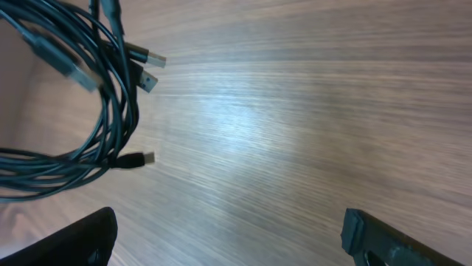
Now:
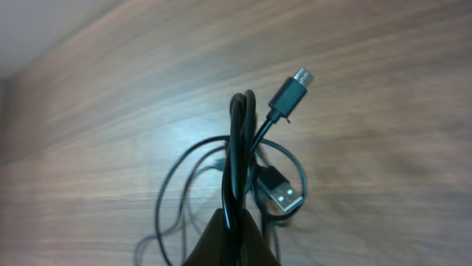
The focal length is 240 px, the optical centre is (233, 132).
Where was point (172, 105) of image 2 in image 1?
[207, 72]
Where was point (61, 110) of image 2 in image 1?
hidden
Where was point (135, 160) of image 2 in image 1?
[152, 122]
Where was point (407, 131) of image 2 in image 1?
out of view
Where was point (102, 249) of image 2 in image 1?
[100, 201]
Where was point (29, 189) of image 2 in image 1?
[51, 114]
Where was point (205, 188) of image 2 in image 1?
[218, 182]
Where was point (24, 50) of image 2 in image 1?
out of view
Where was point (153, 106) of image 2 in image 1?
[186, 66]
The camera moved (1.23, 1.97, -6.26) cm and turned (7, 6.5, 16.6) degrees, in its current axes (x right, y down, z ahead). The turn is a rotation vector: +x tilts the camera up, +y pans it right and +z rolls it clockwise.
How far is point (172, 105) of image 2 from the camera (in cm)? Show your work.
Same point in image 1: (207, 72)
Lens distortion: small
Without the rotation = (207, 72) rotated by (-7, -6.5, -16.6) degrees = (168, 115)
Parallax in y = 115 − 105 = 10 px
Pixels from centre = 115 − 132 = -17 px
Depth = (focal length × move down − pixels from centre × move ahead) ÷ parallax = (240 × 1.97 − (-17) × (-6.26)) ÷ 10 = (472.8 − 106.42) ÷ 10 = 366.38 ÷ 10 = 36.6 cm
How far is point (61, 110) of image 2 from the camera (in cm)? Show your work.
Same point in image 1: hidden, so can't triangulate
Depth by eye ≈ 54.2 cm
